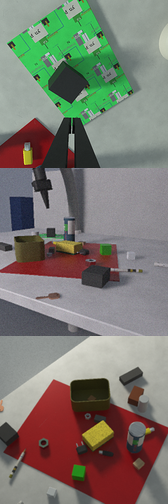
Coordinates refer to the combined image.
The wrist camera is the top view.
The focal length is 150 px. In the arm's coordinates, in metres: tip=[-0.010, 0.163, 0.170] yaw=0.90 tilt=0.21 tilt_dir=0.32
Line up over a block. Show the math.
Block: at (67, 82)
Spot straight below the gripper: (60, 83)
Error right in the picture ≈ 0.010 m
Error up in the picture ≈ 0.000 m
Picture right, in the arm's axes = (cos(yaw), sin(yaw)) = (cos(0.90), sin(0.90)) = (0.622, 0.783)
Picture up, in the arm's axes = (-sin(yaw), cos(yaw)) = (-0.783, 0.622)
Move = error right · picture right + error up · picture up = 0.010 · (0.622, 0.783) + 0.000 · (-0.783, 0.622) = (0.006, 0.008) m
Goal = tip + move = (-0.010, 0.163) + (0.006, 0.008) = (-0.004, 0.171) m
Distance to move = √(0.006² + 0.008²) = 0.010 m
Lined up to begin with (within 0.02 m)? 0.010 < 0.02, so yes
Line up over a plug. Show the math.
Plug: at (27, 154)
Spot straight below the gripper: (60, 83)
Error right in the picture ≈ -0.067 m
Error up in the picture ≈ -0.174 m
Picture right, in the arm's axes = (cos(yaw), sin(yaw)) = (cos(0.90), sin(0.90)) = (0.622, 0.783)
Picture up, in the arm's axes = (-sin(yaw), cos(yaw)) = (-0.783, 0.622)
Move = error right · picture right + error up · picture up = -0.067 · (0.622, 0.783) + (-0.174) · (-0.783, 0.622) = (0.095, -0.161) m
Goal = tip + move = (-0.010, 0.163) + (0.095, -0.161) = (0.085, 0.002) m
Distance to move = √(0.095² + (-0.161)²) = 0.187 m
Lined up to begin with (within 0.02 m)? 0.187 ≥ 0.02, so no
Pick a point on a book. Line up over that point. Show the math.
Book: at (79, 50)
Spot straight below the gripper: (60, 83)
Error right in the picture ≈ 0.038 m
Error up in the picture ≈ 0.045 m
Picture right, in the arm's axes = (cos(yaw), sin(yaw)) = (cos(0.90), sin(0.90)) = (0.622, 0.783)
Picture up, in the arm's axes = (-sin(yaw), cos(yaw)) = (-0.783, 0.622)
Move = error right · picture right + error up · picture up = 0.038 · (0.622, 0.783) + 0.045 · (-0.783, 0.622) = (-0.012, 0.058) m
Goal = tip + move = (-0.010, 0.163) + (-0.012, 0.058) = (-0.022, 0.221) m
Distance to move = √((-0.012)² + 0.058²) = 0.059 m
Lined up to begin with (within 0.02 m)? 0.059 ≥ 0.02, so no
